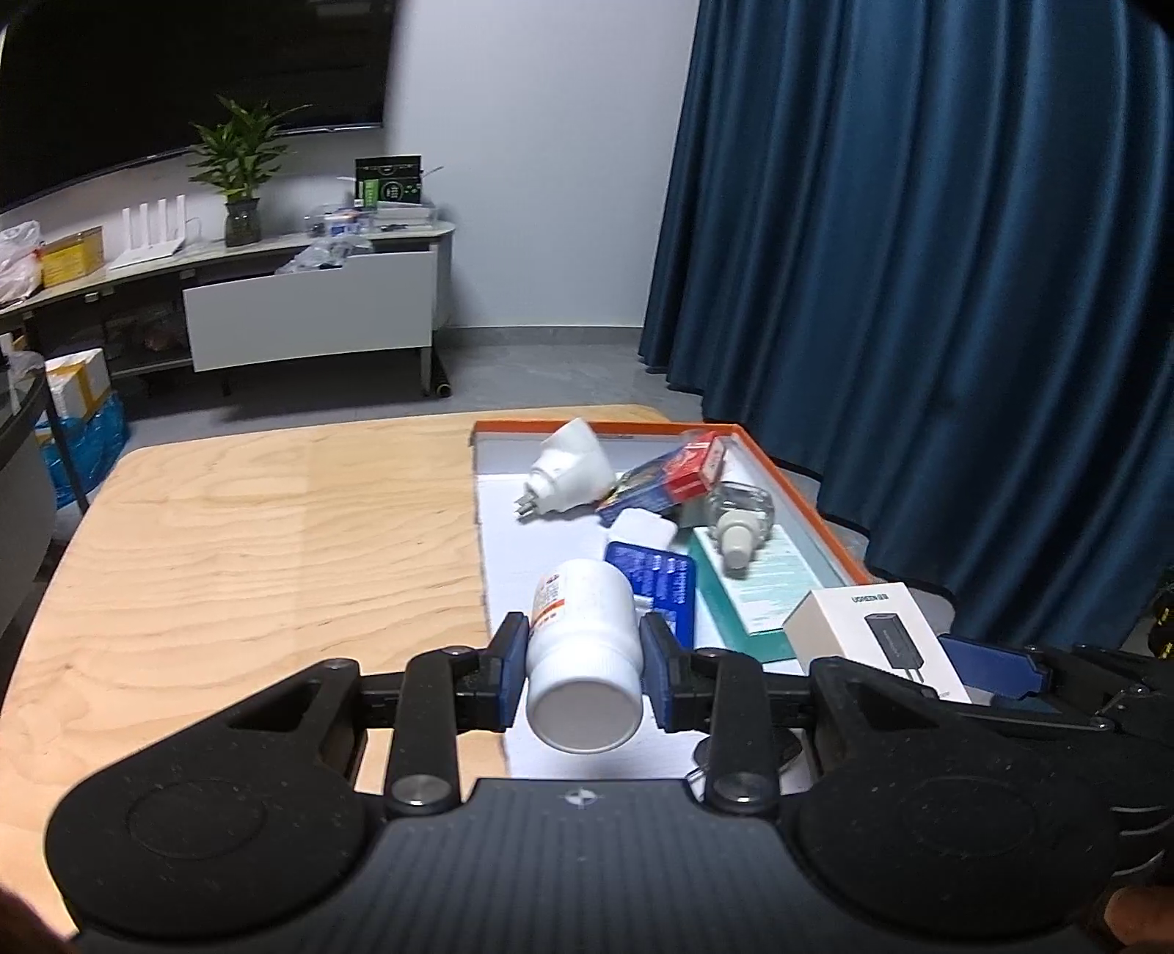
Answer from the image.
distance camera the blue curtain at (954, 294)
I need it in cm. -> Approximately 78.0 centimetres.
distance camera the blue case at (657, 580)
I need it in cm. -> Approximately 31.1 centimetres.
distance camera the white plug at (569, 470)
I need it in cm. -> Approximately 38.4 centimetres.
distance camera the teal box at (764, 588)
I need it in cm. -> Approximately 31.7 centimetres.
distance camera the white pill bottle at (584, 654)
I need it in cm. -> Approximately 12.8 centimetres.
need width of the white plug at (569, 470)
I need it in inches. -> Approximately 2.8 inches.
